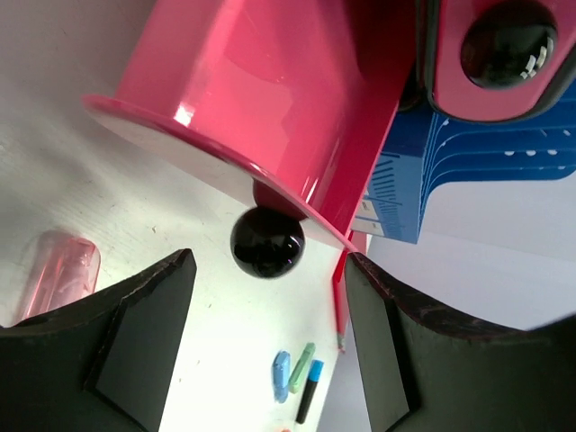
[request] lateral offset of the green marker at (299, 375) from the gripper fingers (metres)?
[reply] 0.032 meters to the right
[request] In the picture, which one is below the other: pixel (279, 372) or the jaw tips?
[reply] pixel (279, 372)
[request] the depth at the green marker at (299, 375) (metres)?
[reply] 0.524 meters
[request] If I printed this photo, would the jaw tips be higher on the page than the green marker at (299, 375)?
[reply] yes
